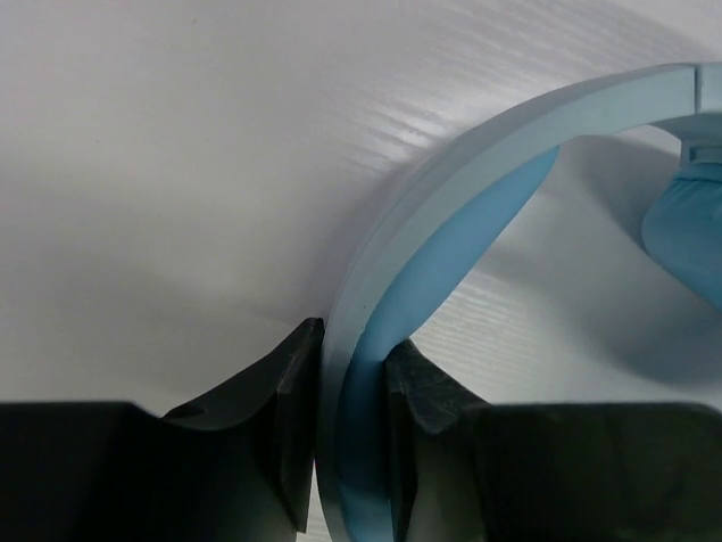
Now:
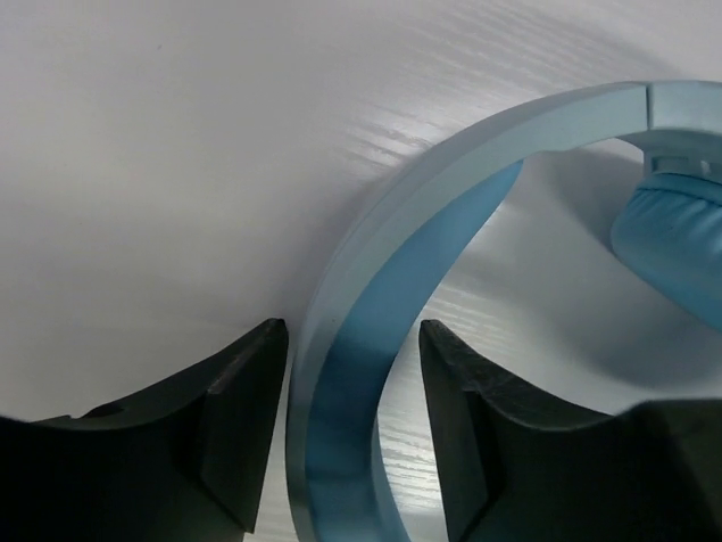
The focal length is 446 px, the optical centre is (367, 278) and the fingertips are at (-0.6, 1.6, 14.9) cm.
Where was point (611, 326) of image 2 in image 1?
[635, 321]
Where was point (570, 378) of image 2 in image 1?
[593, 373]
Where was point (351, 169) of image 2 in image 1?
[384, 151]
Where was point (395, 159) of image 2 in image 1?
[429, 142]
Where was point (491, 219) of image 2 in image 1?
[527, 205]
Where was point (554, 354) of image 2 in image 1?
[578, 348]
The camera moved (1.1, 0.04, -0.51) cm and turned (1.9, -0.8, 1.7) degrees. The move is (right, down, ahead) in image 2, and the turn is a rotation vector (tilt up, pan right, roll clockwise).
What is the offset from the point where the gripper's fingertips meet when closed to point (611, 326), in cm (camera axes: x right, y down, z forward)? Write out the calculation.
In image 1: (635, 321)
Lens distortion: small
Corrected for the turn = (635, 321) rotated by (-1.9, 0.8, -1.7) degrees = (646, 328)
Parallax in x = 646 − 611 = 35 px
Pixels from centre = 646 − 367 = 279 px
Depth = (focal length × move right − pixels from centre × move ahead) / parallax = (446 × 1.1 − 279 × (-0.51)) / 35 = (490.6 − (-142.29)) / 35 = 632.89 / 35 = 18.1 cm
Right of the camera = (x − centre x) × depth / focal length = (611 − 367) × 18.1 / 446 = 9.9 cm
Down from the camera = (y − centre y) × depth / focal length = (326 − 278) × 18.1 / 446 = 1.9 cm
Offset = (right, down, depth) − fingertips = (9.9, 1.9, 18.1) − (-0.6, 1.6, 14.9) = (10.5, 0.3, 3.2) cm
Between the fingers? no
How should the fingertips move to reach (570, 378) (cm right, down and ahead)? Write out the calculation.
In image 1: (593, 373)
Lens distortion: small
Corrected for the turn = (593, 373) rotated by (-1.9, 0.8, -1.7) degrees = (606, 382)
Parallax in x = 606 − 570 = 36 px
Pixels from centre = 606 − 367 = 239 px
Depth = (focal length × move right − pixels from centre × move ahead) / parallax = (446 × 1.1 − 239 × (-0.51)) / 36 = (490.6 − (-121.89)) / 36 = 612.49 / 36 = 17.0 cm
Right of the camera = (x − centre x) × depth / focal length = (570 − 367) × 17.0 / 446 = 7.7 cm
Down from the camera = (y − centre y) × depth / focal length = (378 − 278) × 17.0 / 446 = 3.8 cm
Offset = (right, down, depth) − fingertips = (7.7, 3.8, 17.0) − (-0.6, 1.6, 14.9) = (8.3, 2.2, 2.1) cm
Between the fingers? no
